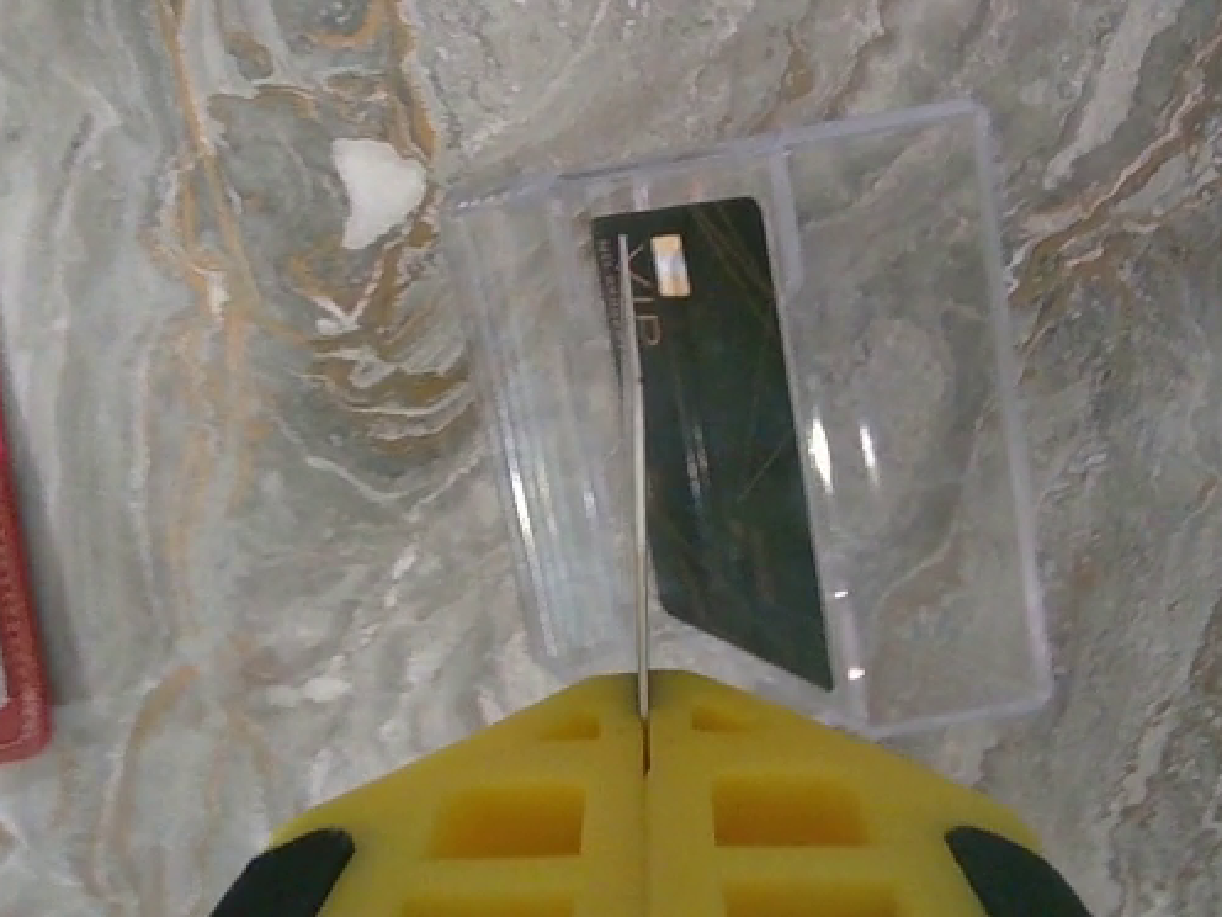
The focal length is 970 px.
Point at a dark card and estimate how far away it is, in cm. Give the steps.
Pixel: (723, 472)
Edges: (674, 207), (744, 648)
Apparent size = √((744 - 674)² + (648 - 207)²) = 447 px
True size ≈ 8.2 cm
Depth = focal length · true size / apparent size = 970 · 8.2 / 447 = 17.8 cm
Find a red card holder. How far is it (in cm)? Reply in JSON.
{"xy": [6, 730], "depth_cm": 18.7}
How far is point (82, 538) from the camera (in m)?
0.189
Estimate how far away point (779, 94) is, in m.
0.205
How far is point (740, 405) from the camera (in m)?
0.163
